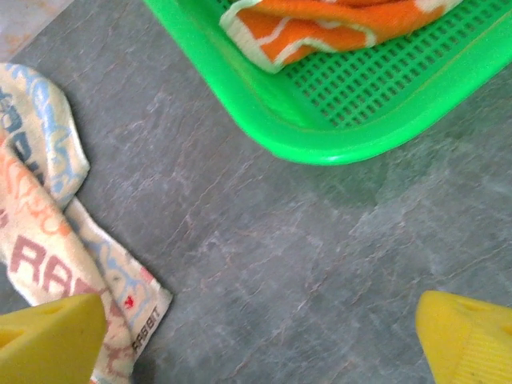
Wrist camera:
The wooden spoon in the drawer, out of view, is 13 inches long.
Q1. Work out how far the point located at (48, 224) is from the camera's viewpoint. Give it in meters.
A1. Around 0.298 m.

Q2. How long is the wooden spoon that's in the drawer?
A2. The wooden spoon is 13 inches long.

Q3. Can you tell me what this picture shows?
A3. A gripper with yellow fingertips is over a dark grey surface that has a printed cloth and a green basket with an orange and white cloth inside.

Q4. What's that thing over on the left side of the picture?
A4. It's a crumpled, pale cloth with colourful lettering printed on it.

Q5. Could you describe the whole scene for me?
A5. A dark grey, stone-like surface with faint pale veins fills most of the view. A bright green plastic basket holding an orange and white cloth sits at the top right, and a crumpled cloth with printed letters lies on the left. Two yellow gripper tips poke in from the bottom corners.

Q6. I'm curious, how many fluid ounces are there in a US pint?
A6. 16 fluid ounces

